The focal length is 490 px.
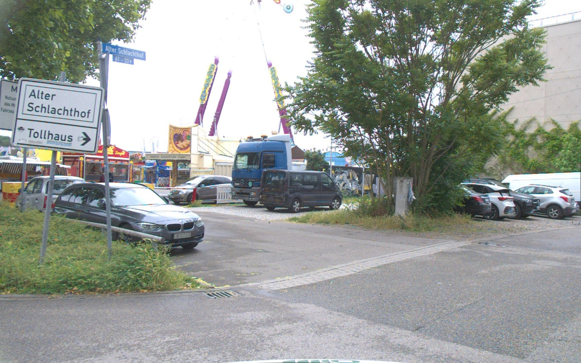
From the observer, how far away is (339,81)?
18.8 m

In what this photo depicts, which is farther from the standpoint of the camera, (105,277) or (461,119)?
(461,119)

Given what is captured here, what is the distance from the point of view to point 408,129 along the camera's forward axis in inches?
720

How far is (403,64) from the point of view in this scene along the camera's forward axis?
17.7 meters

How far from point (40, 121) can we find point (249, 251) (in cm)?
521

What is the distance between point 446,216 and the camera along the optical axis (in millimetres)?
18136

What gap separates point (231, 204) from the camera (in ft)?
91.4

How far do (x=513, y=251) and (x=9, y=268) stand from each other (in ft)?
32.5

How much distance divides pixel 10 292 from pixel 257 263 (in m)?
4.36

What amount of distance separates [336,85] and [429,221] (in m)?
5.43

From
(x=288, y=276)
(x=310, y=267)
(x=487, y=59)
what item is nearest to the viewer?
(x=288, y=276)

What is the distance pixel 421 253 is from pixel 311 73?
8.87m

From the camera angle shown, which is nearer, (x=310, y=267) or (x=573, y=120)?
(x=310, y=267)

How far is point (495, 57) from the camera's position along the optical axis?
14.6 metres

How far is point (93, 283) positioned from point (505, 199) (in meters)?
18.8

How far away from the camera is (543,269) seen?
29.6 feet

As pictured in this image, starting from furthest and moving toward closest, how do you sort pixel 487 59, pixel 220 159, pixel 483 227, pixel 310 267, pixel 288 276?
pixel 220 159 > pixel 483 227 > pixel 487 59 > pixel 310 267 > pixel 288 276

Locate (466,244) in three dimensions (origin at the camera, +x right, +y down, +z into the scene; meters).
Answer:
(4.21, 1.55, 12.00)

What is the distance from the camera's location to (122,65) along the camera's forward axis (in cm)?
768

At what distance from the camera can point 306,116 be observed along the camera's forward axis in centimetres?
1708

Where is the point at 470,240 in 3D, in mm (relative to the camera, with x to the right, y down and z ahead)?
(4671, 1559, 13012)

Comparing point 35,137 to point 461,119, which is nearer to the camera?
point 35,137

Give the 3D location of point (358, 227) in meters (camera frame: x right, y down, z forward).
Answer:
(2.05, 1.52, 15.77)
